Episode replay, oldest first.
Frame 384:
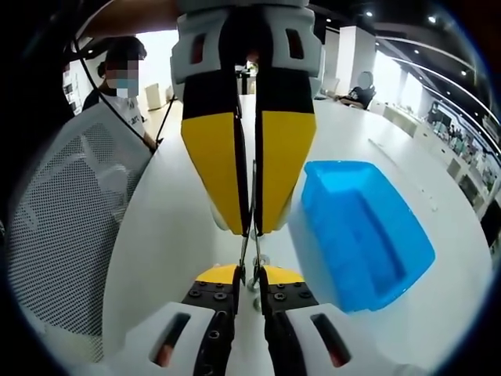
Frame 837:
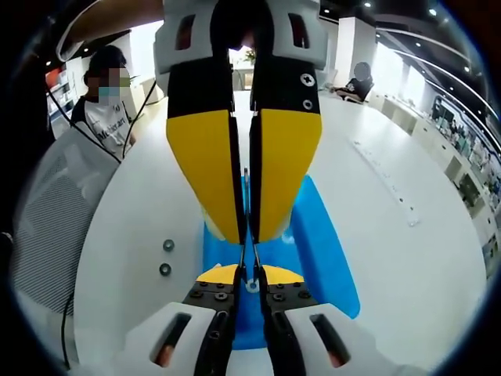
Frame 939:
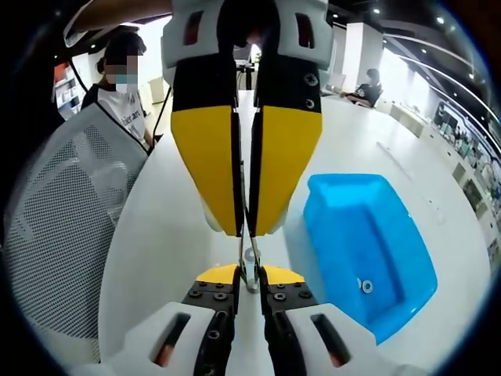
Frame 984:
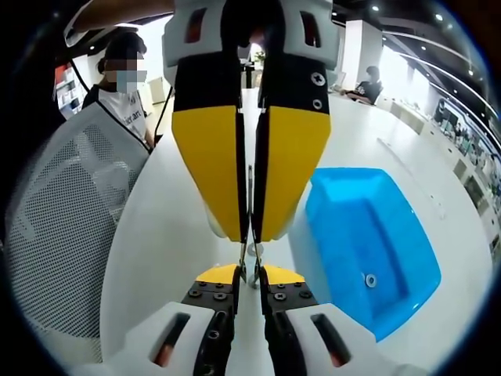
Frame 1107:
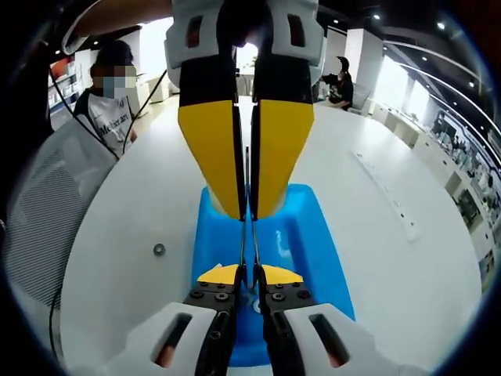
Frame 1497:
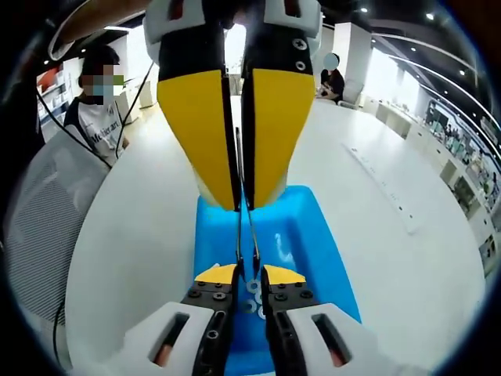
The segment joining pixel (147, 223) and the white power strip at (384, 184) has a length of 18 inches.
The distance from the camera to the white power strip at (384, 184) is 11 inches.
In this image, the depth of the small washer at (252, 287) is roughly 6 inches.
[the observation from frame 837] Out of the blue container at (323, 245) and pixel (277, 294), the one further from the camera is the blue container at (323, 245).
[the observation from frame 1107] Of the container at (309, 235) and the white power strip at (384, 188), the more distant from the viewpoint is the white power strip.
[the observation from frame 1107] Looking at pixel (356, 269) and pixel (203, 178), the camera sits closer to pixel (356, 269).
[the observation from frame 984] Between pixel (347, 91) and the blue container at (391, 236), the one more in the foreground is the blue container at (391, 236).
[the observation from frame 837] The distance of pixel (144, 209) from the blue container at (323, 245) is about 10 inches.
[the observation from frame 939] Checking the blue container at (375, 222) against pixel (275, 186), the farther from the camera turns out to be the blue container at (375, 222).
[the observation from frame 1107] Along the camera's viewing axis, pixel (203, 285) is 3 inches out.
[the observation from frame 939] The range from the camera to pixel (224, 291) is 3 inches.
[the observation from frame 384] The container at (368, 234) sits 7 inches from the camera.
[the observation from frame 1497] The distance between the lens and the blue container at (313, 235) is 6 inches.
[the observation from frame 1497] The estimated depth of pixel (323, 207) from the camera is 9 inches.
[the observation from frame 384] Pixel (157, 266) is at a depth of 5 inches.
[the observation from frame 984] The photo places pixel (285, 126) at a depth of 2 inches.
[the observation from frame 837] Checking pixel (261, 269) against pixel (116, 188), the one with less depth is pixel (261, 269).
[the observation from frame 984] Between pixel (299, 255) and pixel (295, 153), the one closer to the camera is pixel (295, 153).
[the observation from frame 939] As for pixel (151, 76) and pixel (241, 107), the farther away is pixel (151, 76).
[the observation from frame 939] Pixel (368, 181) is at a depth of 7 inches.
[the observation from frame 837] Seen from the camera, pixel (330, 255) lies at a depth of 5 inches.
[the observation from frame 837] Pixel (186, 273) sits 6 inches from the camera.
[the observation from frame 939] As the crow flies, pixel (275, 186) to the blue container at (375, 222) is 8 inches.
